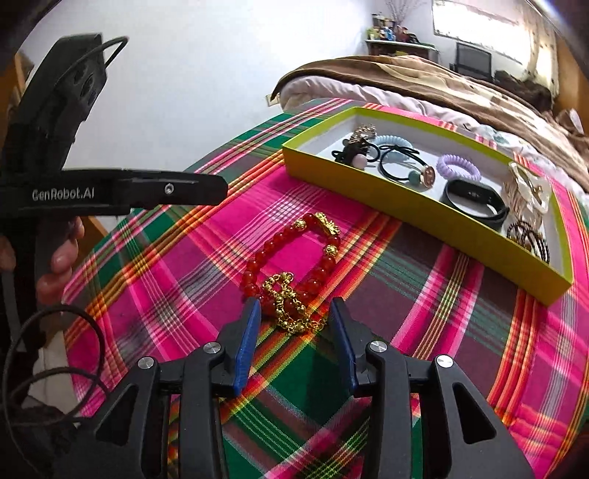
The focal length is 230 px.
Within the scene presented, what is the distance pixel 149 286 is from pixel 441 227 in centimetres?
23.0

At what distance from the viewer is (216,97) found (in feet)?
3.595

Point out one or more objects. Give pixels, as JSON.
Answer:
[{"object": "little gold chain", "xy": [288, 305]}]

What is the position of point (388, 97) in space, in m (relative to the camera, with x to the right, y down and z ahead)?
(0.289, -0.449, 0.527)

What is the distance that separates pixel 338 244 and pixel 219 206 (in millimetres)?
122

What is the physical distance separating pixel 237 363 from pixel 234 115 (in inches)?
59.76

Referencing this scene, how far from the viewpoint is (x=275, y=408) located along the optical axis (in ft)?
0.315

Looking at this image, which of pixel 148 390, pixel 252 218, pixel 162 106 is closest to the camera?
pixel 148 390

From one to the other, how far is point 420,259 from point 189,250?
17.8 cm

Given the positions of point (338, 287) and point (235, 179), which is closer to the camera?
point (338, 287)

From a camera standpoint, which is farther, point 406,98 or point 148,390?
point 406,98

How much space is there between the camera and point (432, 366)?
64mm

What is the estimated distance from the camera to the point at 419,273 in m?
0.131

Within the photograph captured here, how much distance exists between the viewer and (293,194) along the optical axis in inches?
7.89

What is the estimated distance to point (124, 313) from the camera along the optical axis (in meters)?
0.145

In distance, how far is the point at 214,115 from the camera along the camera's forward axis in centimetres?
115.6

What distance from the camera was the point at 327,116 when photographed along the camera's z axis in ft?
1.062

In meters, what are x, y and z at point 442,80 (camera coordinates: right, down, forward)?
(0.662, -0.735, 0.625)
